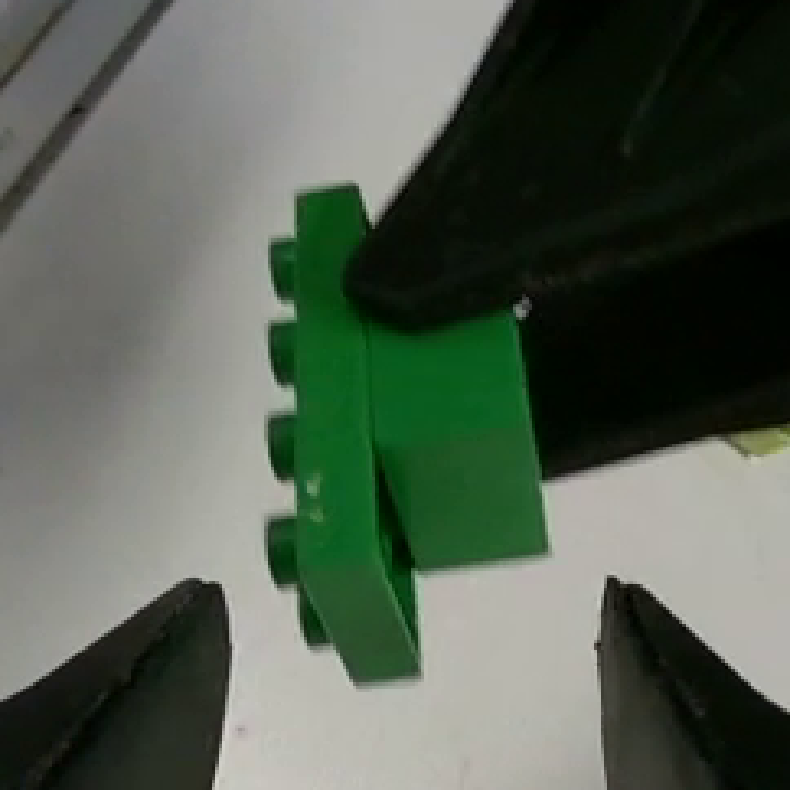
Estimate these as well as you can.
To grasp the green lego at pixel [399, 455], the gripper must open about 20 mm.
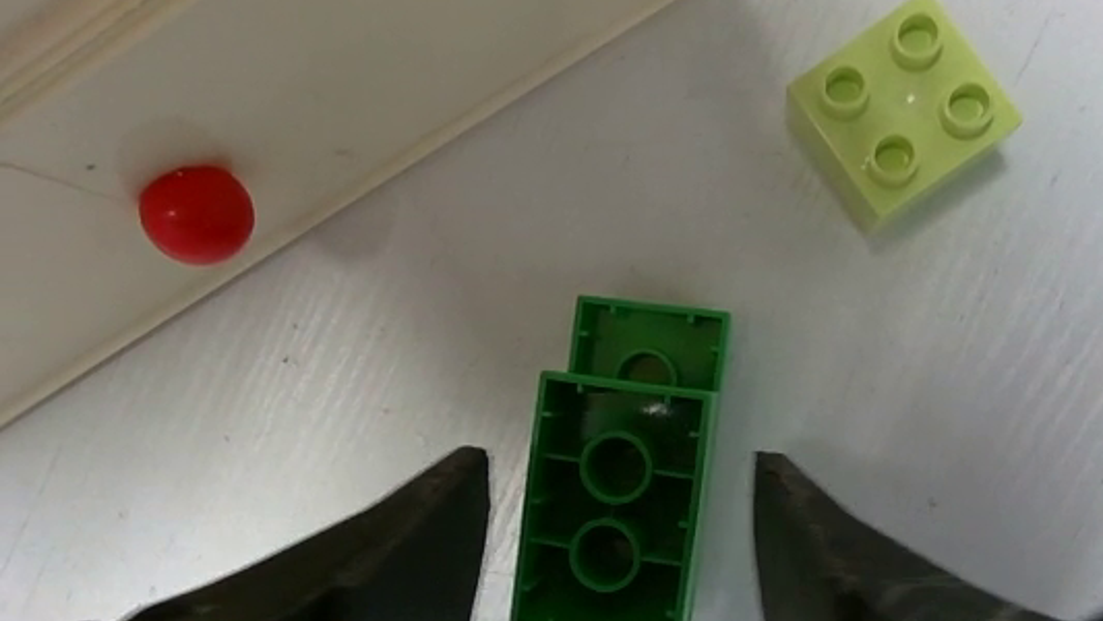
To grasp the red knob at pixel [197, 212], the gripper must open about 19 mm.
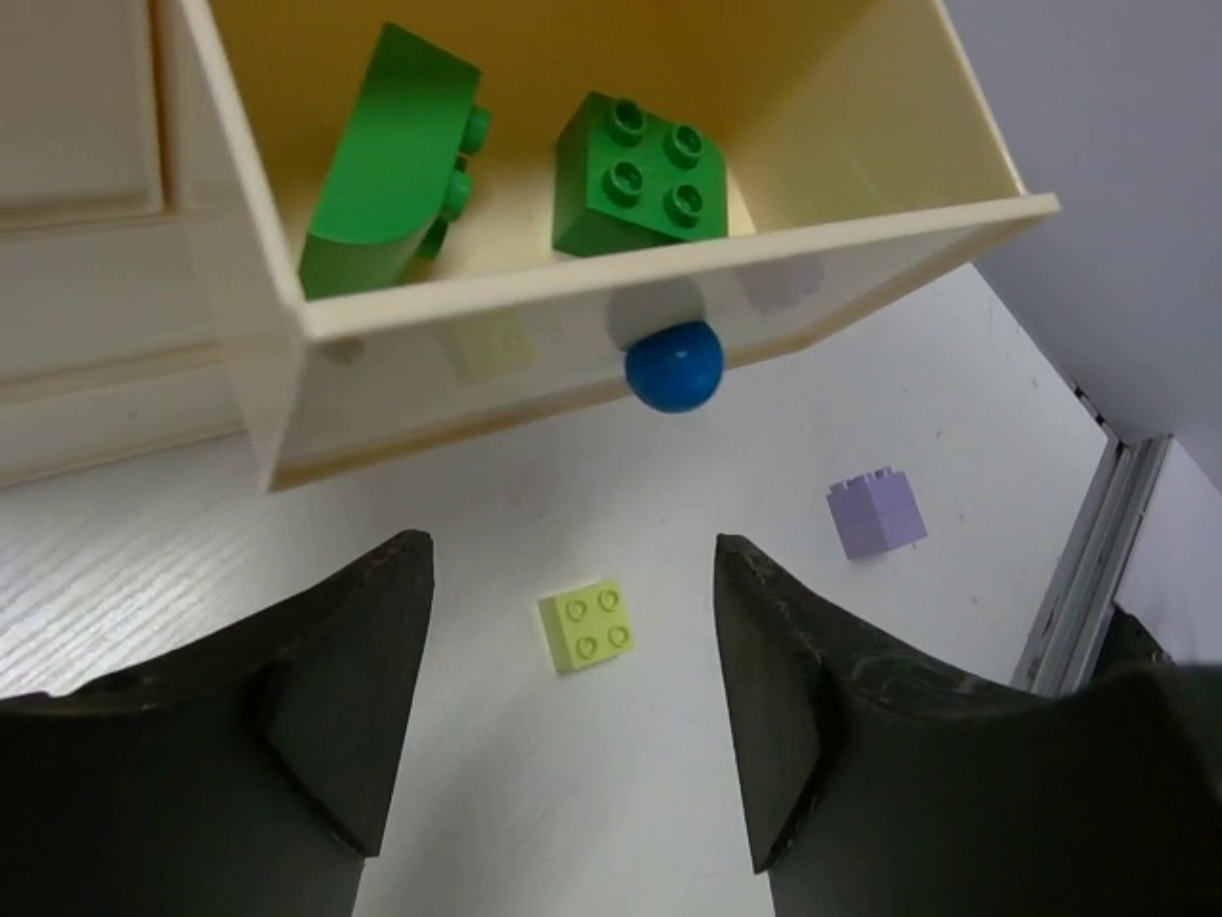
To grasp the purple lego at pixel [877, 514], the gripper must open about 42 mm.
